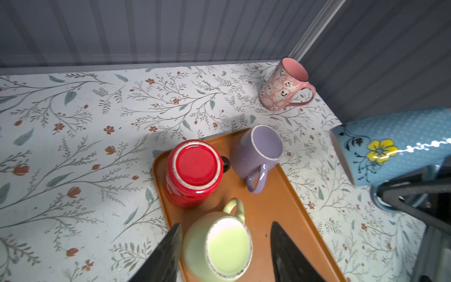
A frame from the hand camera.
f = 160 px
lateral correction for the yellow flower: Right.
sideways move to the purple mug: 5.7 centimeters to the right.
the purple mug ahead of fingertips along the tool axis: 17.9 centimeters.
